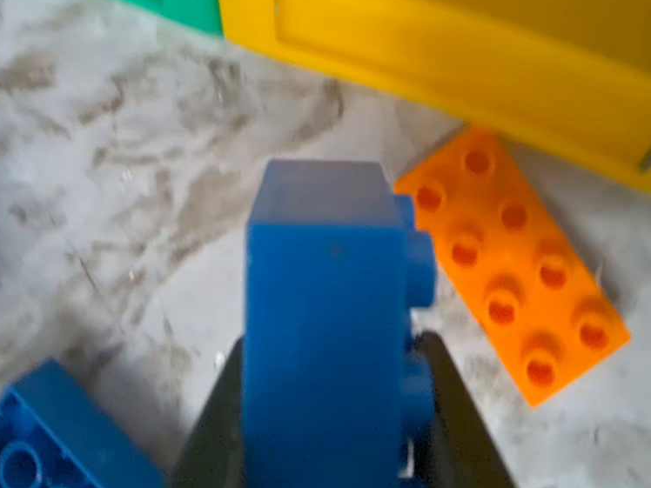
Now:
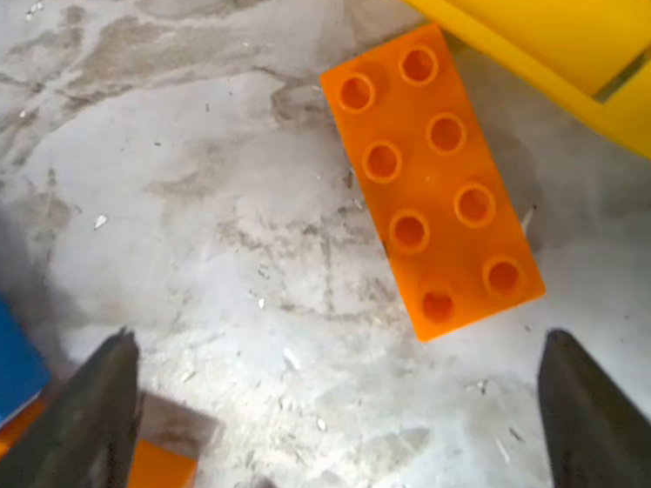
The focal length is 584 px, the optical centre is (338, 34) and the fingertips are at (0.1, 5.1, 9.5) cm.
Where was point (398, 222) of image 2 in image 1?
[490, 302]
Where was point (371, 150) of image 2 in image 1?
[452, 244]
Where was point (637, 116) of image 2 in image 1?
out of view
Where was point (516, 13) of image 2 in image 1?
[556, 111]
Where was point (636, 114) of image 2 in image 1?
out of view
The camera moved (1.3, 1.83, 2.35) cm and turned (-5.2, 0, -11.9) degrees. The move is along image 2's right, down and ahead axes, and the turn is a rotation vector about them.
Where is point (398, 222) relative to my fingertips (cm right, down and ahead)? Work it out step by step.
Match in image 1: (490, 302)
Lens distortion: small, but non-square pixels can throw off triangulation
Depth ≈ 13.9 cm
Right of the camera ≈ 1.4 cm
Down from the camera ≈ 4.2 cm
From the fingertips = (right, down, depth) - fingertips = (1.4, 4.2, 13.9) - (0.1, 5.1, 9.5) = (1.3, -0.9, 4.4) cm
Would closing now pinch that exact spot? no
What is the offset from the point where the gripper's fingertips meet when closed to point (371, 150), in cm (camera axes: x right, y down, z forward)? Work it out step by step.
Match in image 1: (452, 244)
Lens distortion: small, but non-square pixels can throw off triangulation
Depth ≈ 14.1 cm
Right of the camera ≈ 0.8 cm
Down from the camera ≈ 2.6 cm
From the fingertips = (right, down, depth) - fingertips = (0.8, 2.6, 14.1) - (0.1, 5.1, 9.5) = (0.7, -2.5, 4.6) cm
Would closing now pinch that exact spot? no
